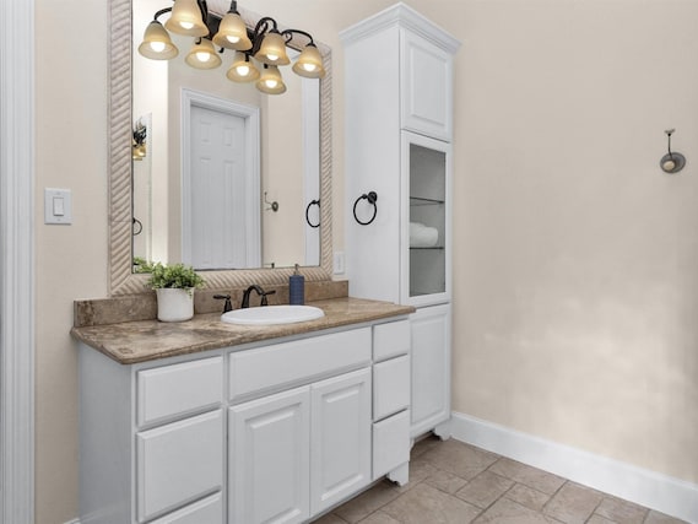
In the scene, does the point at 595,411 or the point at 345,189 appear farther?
the point at 345,189

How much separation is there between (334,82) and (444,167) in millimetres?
768

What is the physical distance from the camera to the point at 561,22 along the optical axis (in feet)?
7.17

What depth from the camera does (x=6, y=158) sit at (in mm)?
1408

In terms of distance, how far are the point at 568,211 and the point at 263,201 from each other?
1465 millimetres

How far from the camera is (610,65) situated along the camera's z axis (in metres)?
2.04

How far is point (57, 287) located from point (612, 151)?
232 centimetres

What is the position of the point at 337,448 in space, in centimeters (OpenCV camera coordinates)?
(-4, 72, 174)

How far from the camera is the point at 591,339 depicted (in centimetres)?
212

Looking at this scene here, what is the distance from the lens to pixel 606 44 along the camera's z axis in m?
2.05

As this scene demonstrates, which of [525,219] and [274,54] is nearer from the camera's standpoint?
[274,54]

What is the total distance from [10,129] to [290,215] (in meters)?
1.16

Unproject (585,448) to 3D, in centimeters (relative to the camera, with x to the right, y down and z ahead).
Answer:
(112, 88, 215)

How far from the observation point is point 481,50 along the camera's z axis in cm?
247

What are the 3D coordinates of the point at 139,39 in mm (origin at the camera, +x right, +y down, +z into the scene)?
(-800, -846, 1685)

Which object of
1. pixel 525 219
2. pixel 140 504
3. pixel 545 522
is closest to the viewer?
pixel 140 504

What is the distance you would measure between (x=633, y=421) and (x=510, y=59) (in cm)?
185

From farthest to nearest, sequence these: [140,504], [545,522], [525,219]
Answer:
1. [525,219]
2. [545,522]
3. [140,504]

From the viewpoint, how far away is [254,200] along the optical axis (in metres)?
2.09

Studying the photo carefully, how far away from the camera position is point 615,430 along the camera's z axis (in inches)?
81.5

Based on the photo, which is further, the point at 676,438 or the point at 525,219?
the point at 525,219

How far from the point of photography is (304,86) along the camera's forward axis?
231 centimetres

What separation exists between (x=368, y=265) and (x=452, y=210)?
2.00 feet
